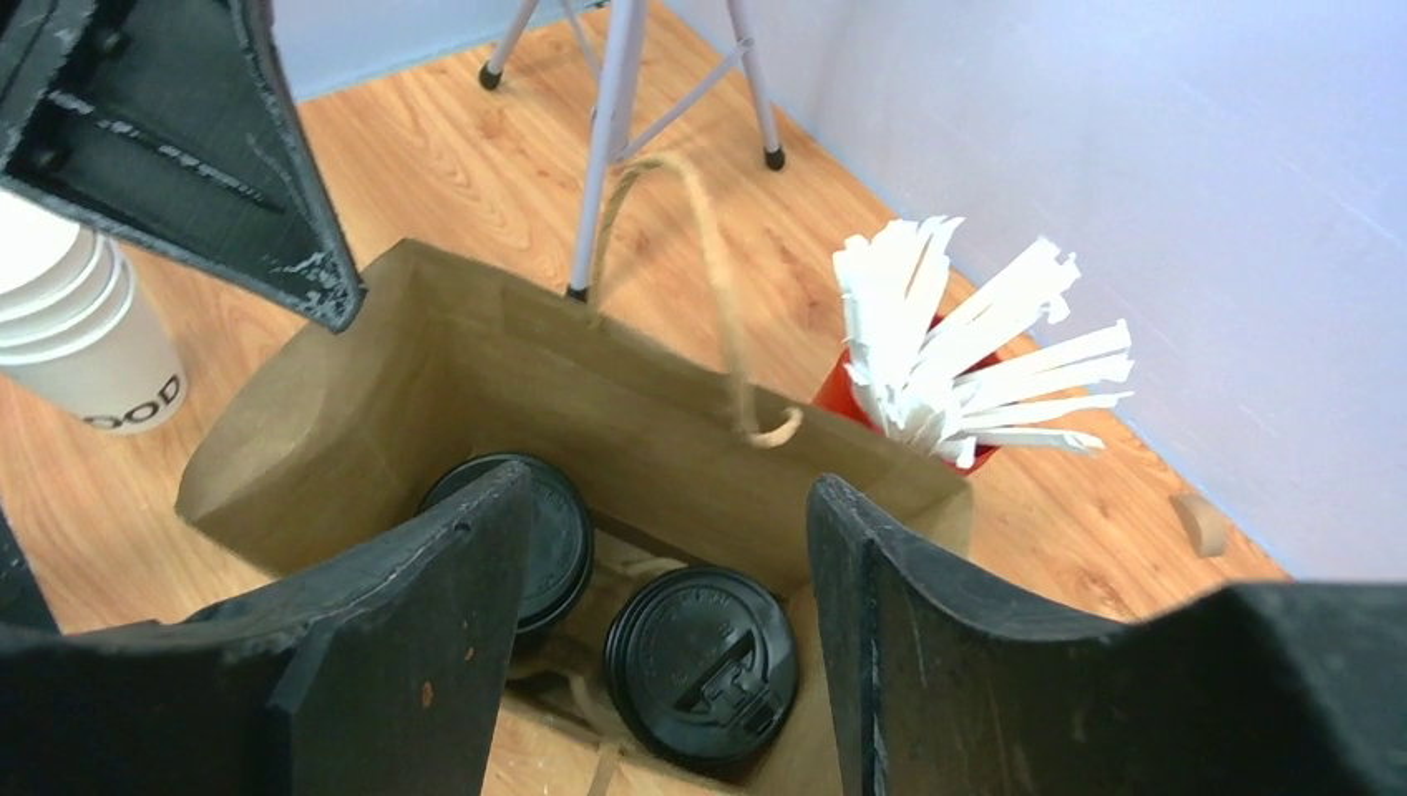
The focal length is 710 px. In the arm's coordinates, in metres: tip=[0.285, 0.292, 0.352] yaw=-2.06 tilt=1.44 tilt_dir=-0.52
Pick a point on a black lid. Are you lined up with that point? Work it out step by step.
Black lid: pixel (701, 642)
Going straight down, the gripper lands at: (582, 709)
Error right in the picture ≈ 0.045 m
Error up in the picture ≈ 0.011 m
Picture right, in the arm's axes = (cos(yaw), sin(yaw)) = (cos(-2.06), sin(-2.06)) = (-0.470, -0.883)
Picture up, in the arm's axes = (-sin(yaw), cos(yaw)) = (0.883, -0.470)
Move = error right · picture right + error up · picture up = 0.045 · (-0.470, -0.883) + 0.011 · (0.883, -0.470) = (-0.011, -0.045) m
Goal = tip + move = (0.285, 0.292) + (-0.011, -0.045) = (0.274, 0.247) m
Length of the move = √((-0.011)² + (-0.045)²) = 0.046 m
Lined up (within 0.02 m)? 0.046 ≥ 0.02, so no
